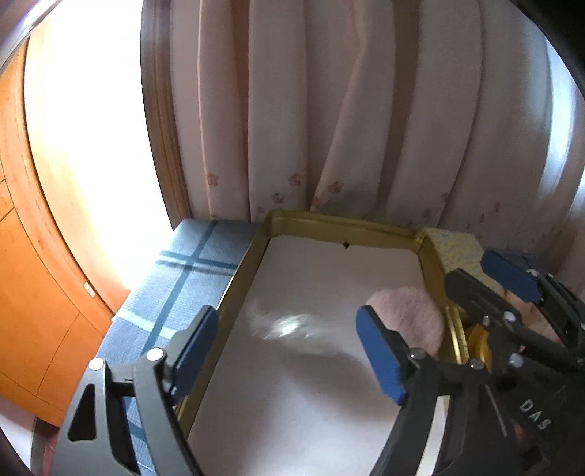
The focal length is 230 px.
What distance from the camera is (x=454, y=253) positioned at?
198 millimetres

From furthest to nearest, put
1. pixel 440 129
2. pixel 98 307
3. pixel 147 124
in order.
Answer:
pixel 98 307 > pixel 147 124 > pixel 440 129

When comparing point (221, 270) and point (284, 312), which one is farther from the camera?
point (221, 270)

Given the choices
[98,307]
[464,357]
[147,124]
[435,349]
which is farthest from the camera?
[98,307]

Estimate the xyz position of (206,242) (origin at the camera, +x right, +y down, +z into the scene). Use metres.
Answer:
(-0.108, -0.011, 0.291)

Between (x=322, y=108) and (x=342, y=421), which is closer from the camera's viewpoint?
(x=342, y=421)

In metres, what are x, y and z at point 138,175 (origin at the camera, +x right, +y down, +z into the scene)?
(-0.322, -0.164, 0.391)

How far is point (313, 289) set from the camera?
0.225 metres

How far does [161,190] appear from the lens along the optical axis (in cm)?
35.2

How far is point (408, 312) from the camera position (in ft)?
0.537

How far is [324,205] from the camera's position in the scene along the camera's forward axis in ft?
0.929

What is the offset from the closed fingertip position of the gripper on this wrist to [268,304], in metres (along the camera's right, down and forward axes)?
(-0.016, 0.017, 0.082)

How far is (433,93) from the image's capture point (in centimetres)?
15.7

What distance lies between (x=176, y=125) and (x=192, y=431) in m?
0.366

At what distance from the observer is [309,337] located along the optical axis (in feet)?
0.607

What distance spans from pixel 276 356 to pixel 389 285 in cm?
14.2

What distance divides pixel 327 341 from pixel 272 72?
0.257 m

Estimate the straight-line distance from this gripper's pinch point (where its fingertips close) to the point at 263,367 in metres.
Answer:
0.070

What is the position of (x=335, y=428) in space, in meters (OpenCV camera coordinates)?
(0.036, 0.130, 0.123)

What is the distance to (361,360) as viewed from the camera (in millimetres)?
165

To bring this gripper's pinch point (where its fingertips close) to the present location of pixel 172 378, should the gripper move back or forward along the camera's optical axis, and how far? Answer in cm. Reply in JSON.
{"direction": "back", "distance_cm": 6.9}

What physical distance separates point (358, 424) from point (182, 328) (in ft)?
0.590

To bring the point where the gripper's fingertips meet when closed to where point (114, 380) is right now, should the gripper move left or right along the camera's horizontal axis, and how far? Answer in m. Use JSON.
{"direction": "left", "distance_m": 0.062}

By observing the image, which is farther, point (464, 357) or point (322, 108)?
point (322, 108)

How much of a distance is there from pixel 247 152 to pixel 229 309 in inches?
6.98

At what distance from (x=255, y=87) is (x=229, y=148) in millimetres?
82

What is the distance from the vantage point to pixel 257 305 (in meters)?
0.211
